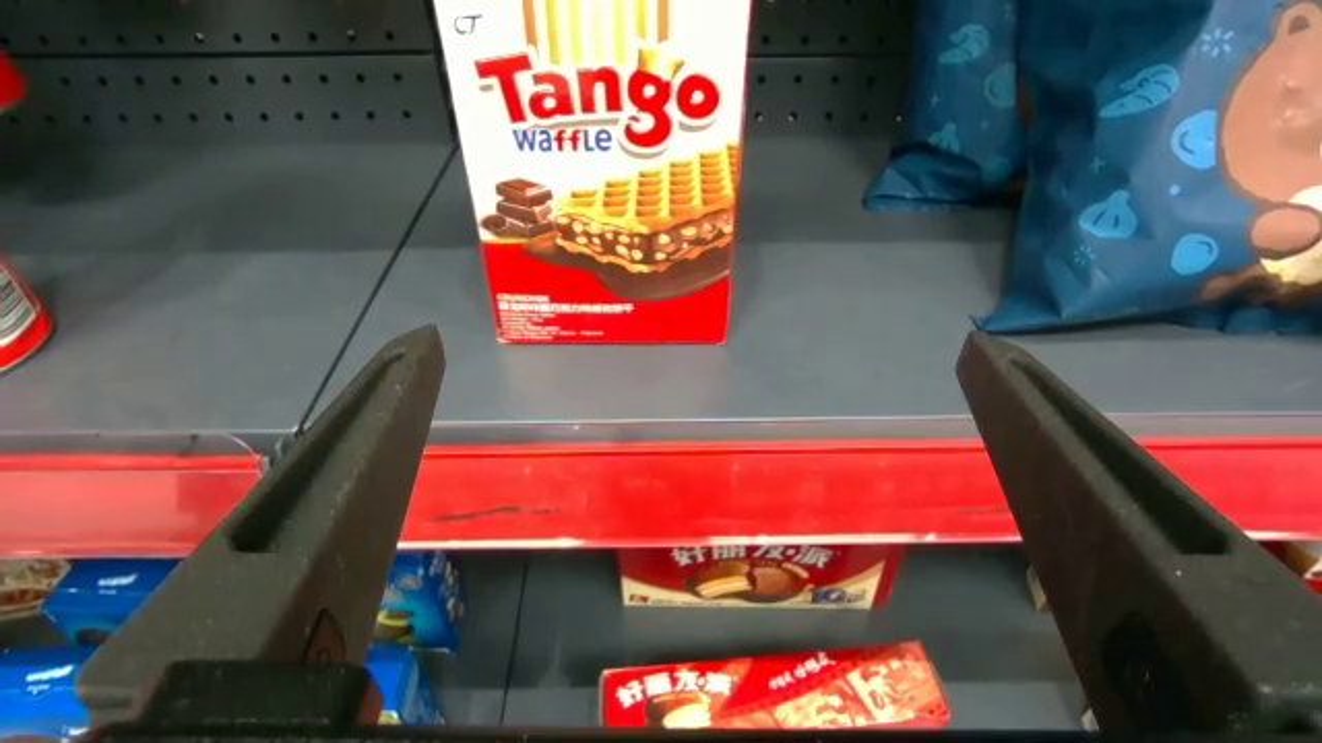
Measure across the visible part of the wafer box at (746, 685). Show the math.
Physical size: about 25.6 cm
Edges: (600, 685), (940, 685)
Size in pixels = 940 - 600 = 340 px
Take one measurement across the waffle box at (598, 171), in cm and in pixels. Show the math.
Physical size: about 10.5 cm
Edges: (467, 171), (738, 171)
Size in pixels = 738 - 467 = 271 px
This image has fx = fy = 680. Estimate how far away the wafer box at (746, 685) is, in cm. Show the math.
Distance = focal length * physical size / size in pixels = 680 * 25.6 / 340 = 51.2 cm
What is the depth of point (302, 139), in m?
0.487
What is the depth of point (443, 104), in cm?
47.1
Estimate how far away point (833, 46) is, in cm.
46.3
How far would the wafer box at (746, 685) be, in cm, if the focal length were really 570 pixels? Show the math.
Distance = focal length * physical size / size in pixels = 570 * 25.6 / 340 = 42.9 cm
